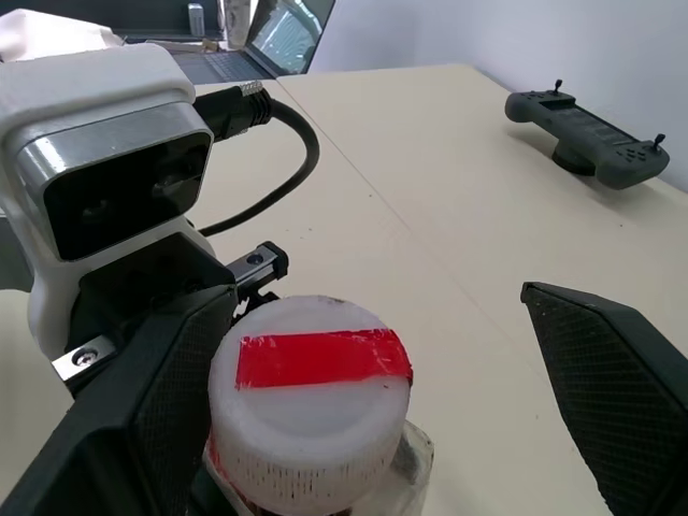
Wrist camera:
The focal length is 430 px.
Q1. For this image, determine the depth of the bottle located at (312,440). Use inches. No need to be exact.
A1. Looks like 3 inches.

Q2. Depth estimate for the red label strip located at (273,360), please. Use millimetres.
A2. It's about 83 millimetres away.

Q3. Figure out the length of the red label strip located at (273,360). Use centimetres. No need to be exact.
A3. 3 centimetres end to end.

